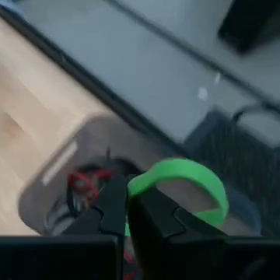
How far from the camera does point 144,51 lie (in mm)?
1634

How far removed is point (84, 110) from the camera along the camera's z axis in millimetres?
363

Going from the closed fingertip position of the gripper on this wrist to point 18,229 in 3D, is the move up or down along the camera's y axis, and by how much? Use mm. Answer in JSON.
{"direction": "down", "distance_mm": 85}

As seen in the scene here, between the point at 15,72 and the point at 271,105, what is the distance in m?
1.499

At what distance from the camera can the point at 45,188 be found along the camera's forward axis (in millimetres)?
250

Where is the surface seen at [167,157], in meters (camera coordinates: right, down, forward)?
(0.035, 0.023, 0.343)

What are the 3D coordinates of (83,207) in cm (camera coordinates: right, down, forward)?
(-6.4, 7.6, 27.7)

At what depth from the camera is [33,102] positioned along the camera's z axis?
0.353 metres

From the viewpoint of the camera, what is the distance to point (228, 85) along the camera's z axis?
1.603 m

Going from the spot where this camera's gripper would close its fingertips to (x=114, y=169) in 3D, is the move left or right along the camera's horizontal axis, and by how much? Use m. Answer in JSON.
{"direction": "left", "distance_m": 0.024}

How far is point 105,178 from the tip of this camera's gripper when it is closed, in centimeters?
18.6

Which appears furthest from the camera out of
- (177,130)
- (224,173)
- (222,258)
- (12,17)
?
(177,130)

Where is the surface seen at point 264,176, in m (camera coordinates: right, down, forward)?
(0.309, 0.091, 0.686)

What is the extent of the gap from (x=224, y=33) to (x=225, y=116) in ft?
3.944

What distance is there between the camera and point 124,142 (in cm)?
34.1

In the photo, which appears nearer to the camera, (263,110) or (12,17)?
(12,17)

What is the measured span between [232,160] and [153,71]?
39.73 inches

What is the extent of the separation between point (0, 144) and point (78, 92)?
13.6 centimetres

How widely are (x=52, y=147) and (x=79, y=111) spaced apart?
70mm

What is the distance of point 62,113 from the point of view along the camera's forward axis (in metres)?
0.354

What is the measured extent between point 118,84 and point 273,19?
944mm

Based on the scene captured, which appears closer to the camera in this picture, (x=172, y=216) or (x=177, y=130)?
(x=172, y=216)

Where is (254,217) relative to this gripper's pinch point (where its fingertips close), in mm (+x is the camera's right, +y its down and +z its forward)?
(109, 51, 136)

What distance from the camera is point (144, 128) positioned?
34.6cm

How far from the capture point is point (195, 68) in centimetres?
163.4

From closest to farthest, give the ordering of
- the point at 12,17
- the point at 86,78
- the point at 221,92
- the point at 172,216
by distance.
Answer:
1. the point at 172,216
2. the point at 86,78
3. the point at 12,17
4. the point at 221,92

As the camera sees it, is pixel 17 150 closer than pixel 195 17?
Yes
